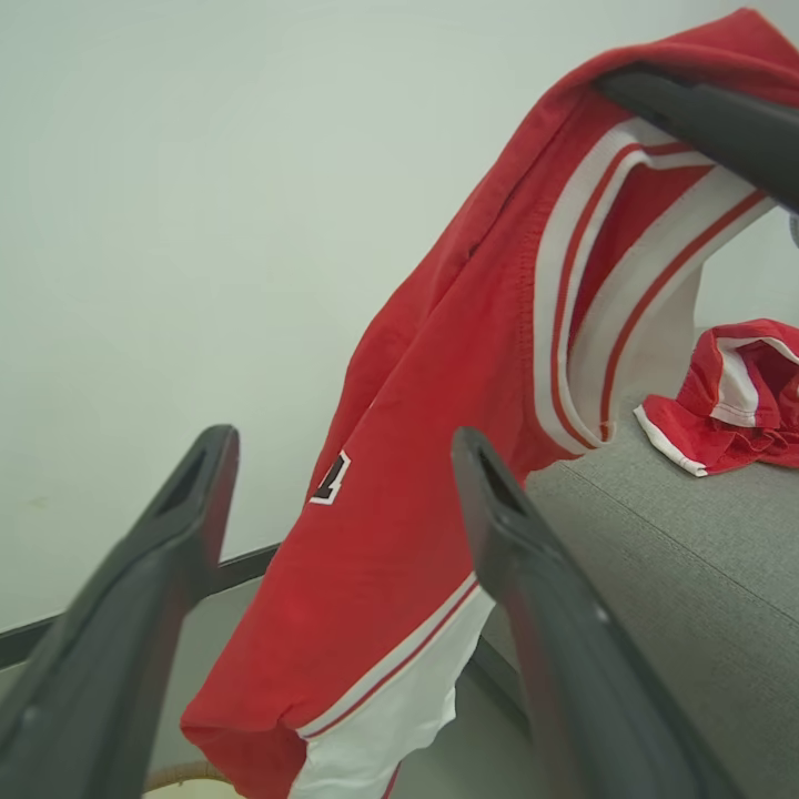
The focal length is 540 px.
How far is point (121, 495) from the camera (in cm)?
56.1
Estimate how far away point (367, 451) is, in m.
0.21
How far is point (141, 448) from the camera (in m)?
0.55
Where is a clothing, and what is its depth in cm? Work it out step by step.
Pixel: (744, 417)
Edges: (733, 324), (742, 466)
Apparent span = sqrt((742 - 733)**2 + (466 - 324)**2) = 142 px
True span ~ 13.5 cm
Depth = focal length * true span / apparent span = 540 * 13.5 / 142 = 51.3 cm
